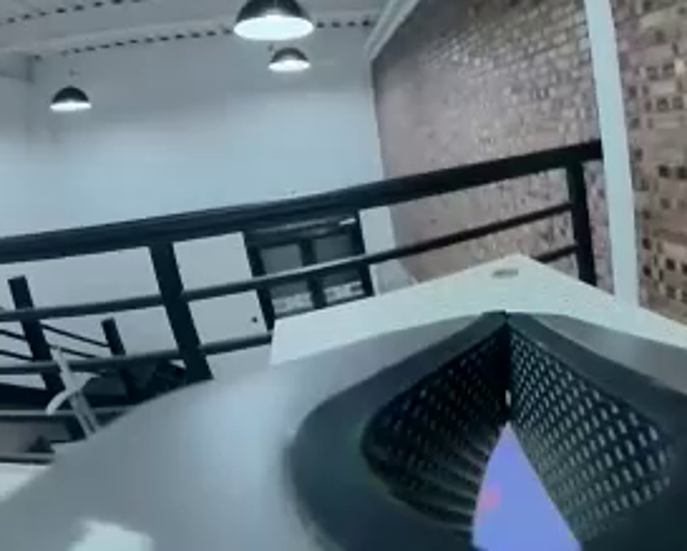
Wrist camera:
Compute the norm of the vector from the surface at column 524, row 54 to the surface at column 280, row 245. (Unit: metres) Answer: roughly 5.77 m
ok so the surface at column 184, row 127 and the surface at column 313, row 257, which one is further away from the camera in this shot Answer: the surface at column 313, row 257
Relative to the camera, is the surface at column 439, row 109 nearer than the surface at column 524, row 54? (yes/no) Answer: no
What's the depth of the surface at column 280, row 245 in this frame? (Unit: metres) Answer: roughly 6.96 m
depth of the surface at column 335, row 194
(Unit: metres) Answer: roughly 1.17 m
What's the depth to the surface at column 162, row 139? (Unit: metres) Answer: roughly 5.76 m
